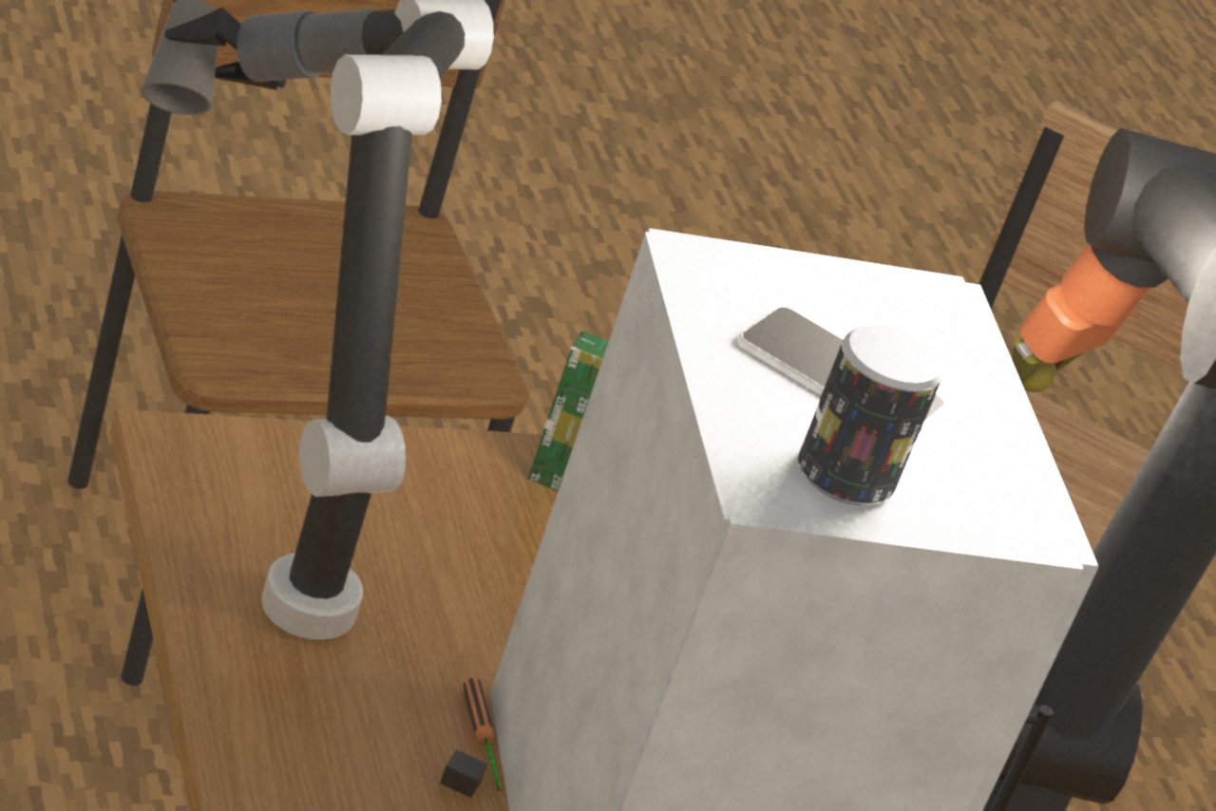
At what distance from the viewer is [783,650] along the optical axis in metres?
2.128

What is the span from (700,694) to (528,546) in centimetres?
66.0

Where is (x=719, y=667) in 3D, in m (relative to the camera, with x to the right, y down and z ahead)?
(0.079, 0.186, 2.129)

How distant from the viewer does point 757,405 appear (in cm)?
217.5

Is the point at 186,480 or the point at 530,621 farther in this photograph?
the point at 186,480

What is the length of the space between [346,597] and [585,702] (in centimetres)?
35.5

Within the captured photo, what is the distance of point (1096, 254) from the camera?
2.644m

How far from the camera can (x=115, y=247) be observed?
4.432 meters

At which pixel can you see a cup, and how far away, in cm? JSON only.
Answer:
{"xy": [181, 66], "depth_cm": 277.5}

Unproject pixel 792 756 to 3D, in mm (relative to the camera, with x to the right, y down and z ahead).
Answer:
(136, 257, 2194)

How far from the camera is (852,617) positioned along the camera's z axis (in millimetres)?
2118

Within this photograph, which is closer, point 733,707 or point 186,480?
point 733,707

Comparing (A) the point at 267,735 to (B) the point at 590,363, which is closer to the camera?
(A) the point at 267,735

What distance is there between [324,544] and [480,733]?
0.684ft

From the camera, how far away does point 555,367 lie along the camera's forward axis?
449.6 cm

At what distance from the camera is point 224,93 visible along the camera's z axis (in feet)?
15.979

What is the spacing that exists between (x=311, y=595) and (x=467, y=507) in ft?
0.868

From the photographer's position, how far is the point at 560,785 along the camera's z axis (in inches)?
92.52

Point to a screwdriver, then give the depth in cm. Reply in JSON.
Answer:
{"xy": [480, 717], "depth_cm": 254.7}
